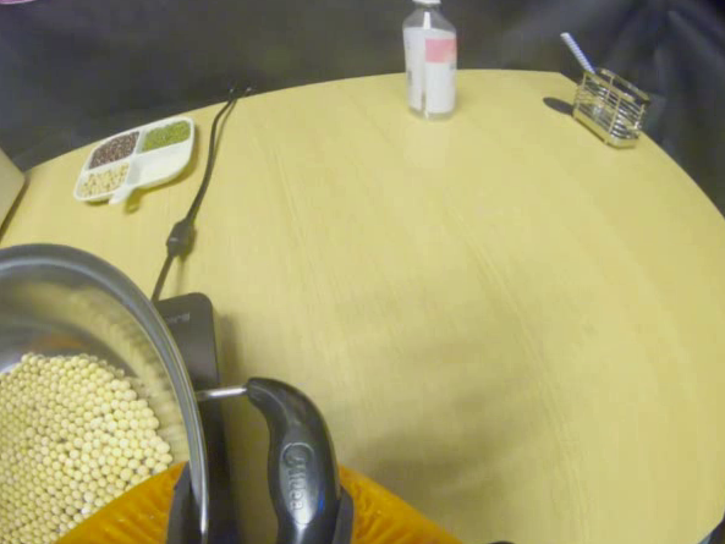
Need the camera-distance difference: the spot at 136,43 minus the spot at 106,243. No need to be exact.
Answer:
6cm.
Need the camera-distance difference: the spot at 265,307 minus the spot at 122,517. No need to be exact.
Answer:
23cm.
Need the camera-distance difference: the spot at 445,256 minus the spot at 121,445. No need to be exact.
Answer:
18cm.
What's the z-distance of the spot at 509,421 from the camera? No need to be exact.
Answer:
25cm.
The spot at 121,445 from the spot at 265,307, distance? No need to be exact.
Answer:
17cm.
